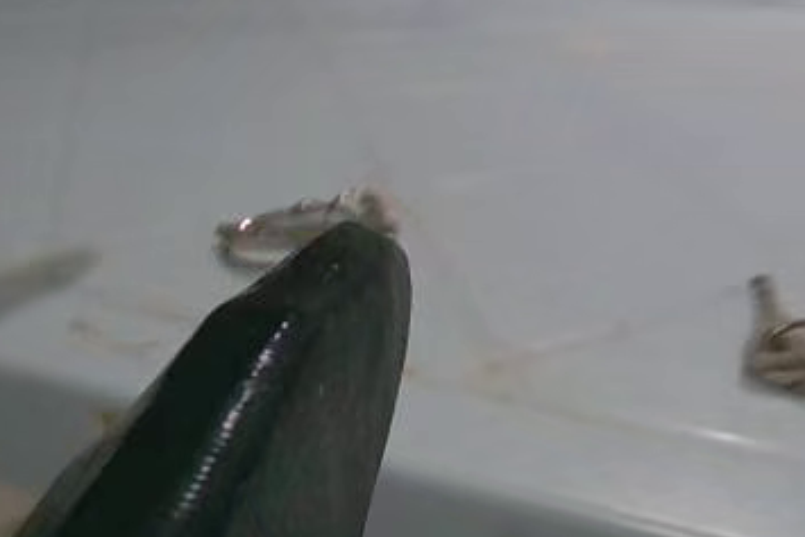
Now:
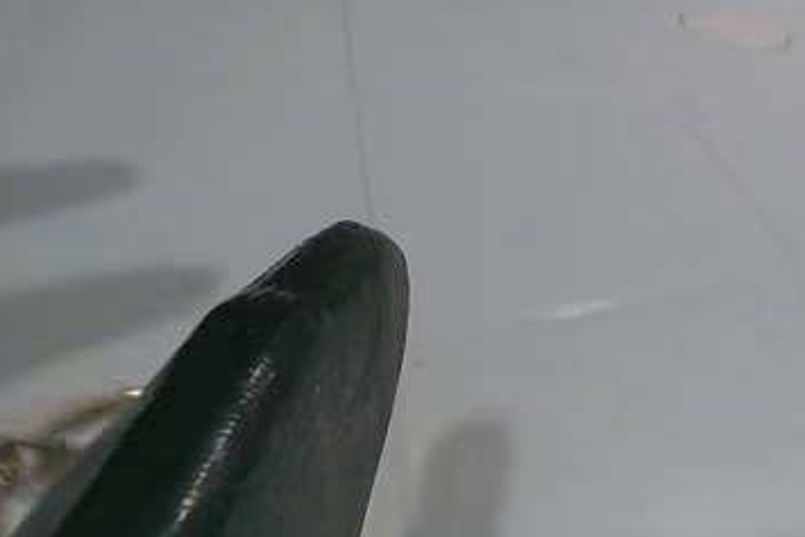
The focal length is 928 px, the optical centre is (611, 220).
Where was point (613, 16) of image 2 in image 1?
[518, 49]
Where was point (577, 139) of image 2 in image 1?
[510, 114]
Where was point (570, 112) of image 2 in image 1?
[501, 101]
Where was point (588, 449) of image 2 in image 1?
[553, 240]
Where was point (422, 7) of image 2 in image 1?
[378, 55]
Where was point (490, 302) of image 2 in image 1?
[478, 189]
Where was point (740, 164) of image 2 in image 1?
[622, 118]
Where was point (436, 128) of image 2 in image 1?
[414, 115]
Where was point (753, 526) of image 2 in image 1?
[652, 261]
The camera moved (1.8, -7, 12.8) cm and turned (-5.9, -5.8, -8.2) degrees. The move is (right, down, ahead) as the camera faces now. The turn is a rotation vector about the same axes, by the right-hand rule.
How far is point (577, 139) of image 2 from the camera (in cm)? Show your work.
Same point in image 1: (510, 114)
Lens distortion: small
Without the rotation = (510, 114) rotated by (5.9, 5.8, 8.2) degrees = (626, 10)
Disparity in y = 10 - 139 = -129 px
Pixels from centre = 10 - 220 = -210 px
Depth = (focal length * move down - pixels from centre * move ahead) / disparity = (928 * (-7) - (-210) * 12.8) / (-129) = (-6496 - (-2688)) / (-129) = -3808 / (-129) = 29.5 cm
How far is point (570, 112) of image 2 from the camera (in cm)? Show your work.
Same point in image 1: (501, 101)
Lens distortion: small
Without the rotation = (501, 101) rotated by (5.9, 5.8, 8.2) degrees = (619, -5)
Disparity in y = -5 - 112 = -117 px
Pixels from centre = -5 - 220 = -225 px
Depth = (focal length * move down - pixels from centre * move ahead) / disparity = (928 * (-7) - (-225) * 12.8) / (-117) = (-6496 - (-2880)) / (-117) = -3616 / (-117) = 30.9 cm
